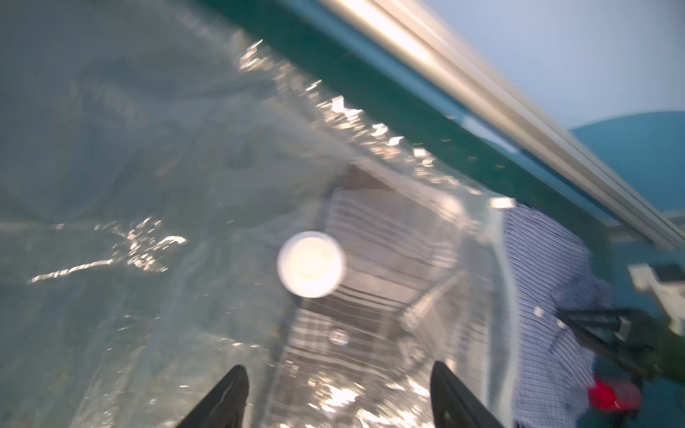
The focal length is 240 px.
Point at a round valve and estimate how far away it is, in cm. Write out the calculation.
Location: (311, 264)
Edges: (276, 264), (346, 264)
Span in pixels = 346 - 276 = 70 px
Real span: about 6.6 cm
Depth = focal length * real span / span in pixels = 240 * 6.6 / 70 = 22.6 cm
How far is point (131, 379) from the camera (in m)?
0.160
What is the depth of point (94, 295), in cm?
15.7
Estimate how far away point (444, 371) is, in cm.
8.7
